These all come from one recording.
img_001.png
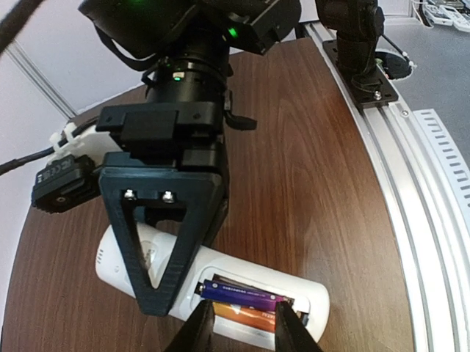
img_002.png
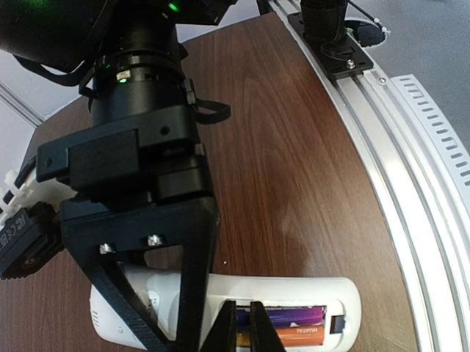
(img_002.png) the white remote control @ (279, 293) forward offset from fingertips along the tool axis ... 1.4cm
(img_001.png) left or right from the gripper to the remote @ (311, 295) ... Right
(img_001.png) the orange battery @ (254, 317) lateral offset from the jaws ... 0.6cm right
